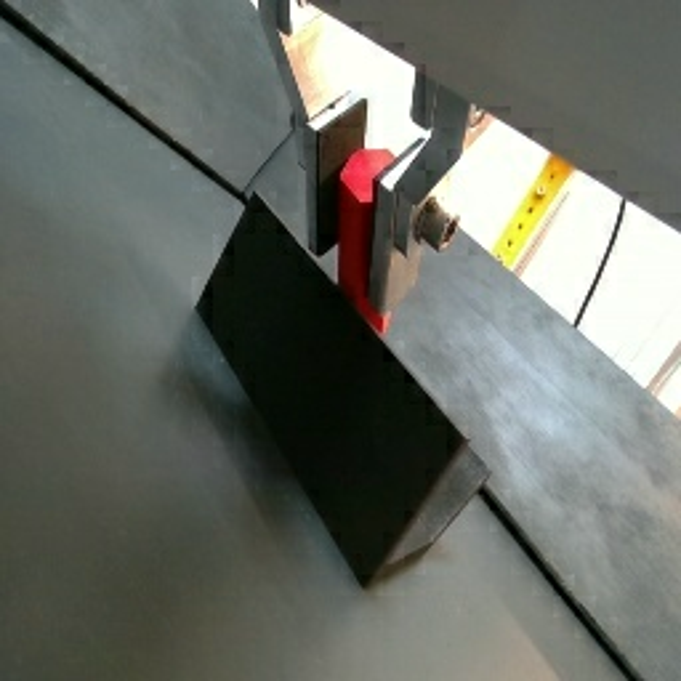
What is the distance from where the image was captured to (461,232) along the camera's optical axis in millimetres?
507

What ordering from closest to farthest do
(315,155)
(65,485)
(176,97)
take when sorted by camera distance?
(65,485) → (315,155) → (176,97)

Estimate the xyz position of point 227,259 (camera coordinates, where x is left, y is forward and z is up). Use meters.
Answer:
(0.047, 0.186, 0.028)

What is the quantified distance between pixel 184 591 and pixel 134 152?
297 millimetres

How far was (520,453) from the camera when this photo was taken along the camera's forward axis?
0.35 meters

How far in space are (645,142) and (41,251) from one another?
0.16m

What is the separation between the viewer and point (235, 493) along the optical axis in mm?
119

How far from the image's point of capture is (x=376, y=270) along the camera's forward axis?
128 millimetres

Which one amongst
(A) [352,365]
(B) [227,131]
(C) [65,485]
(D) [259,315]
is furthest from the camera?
(B) [227,131]

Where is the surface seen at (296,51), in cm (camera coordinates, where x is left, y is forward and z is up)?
(1.0, 11.4, 6.0)

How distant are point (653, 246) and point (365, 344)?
0.50 meters

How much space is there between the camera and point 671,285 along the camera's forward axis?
462 millimetres

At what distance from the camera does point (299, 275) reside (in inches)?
6.43

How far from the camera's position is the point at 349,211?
0.455 ft

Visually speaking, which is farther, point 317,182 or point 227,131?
point 227,131

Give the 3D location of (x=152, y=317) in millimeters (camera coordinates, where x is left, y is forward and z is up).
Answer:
(68, 157, 7)

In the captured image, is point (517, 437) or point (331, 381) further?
point (517, 437)

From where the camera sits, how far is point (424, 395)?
0.13 m

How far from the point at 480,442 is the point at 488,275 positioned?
17.3cm

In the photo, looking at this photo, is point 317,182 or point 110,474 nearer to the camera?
point 110,474

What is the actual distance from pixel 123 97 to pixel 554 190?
490 millimetres

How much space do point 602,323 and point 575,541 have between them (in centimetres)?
25.2

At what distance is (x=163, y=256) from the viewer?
208 mm
